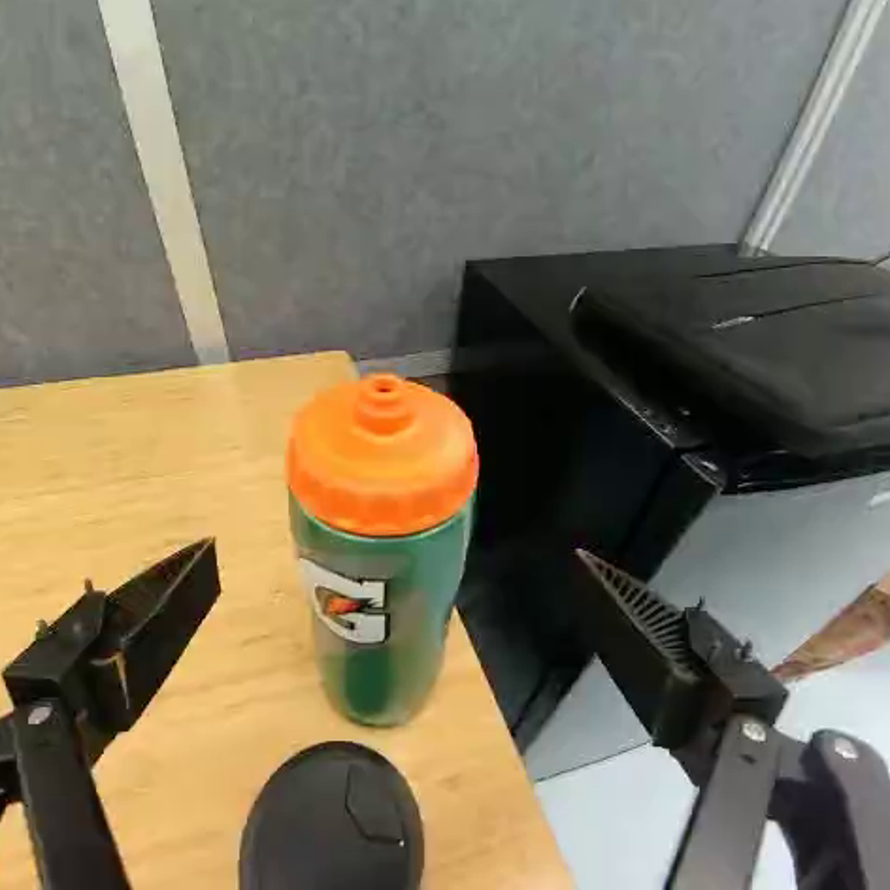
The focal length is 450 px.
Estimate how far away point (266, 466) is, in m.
0.417
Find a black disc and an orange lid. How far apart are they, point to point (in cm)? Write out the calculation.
Black disc: at (334, 824), depth ≈ 22.0 cm
Orange lid: at (385, 457), depth ≈ 13.4 cm
Gap across the image ≈ 18.4 cm
Depth gap = 22.0 − 13.4 = 8.6 cm
Total distance = √(gap across the image² + depth gap²) = √(18.4² + 8.6²) = 20.3 cm
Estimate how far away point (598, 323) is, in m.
0.406
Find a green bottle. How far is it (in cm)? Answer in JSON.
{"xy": [385, 636], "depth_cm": 17.6}
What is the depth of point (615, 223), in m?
0.587
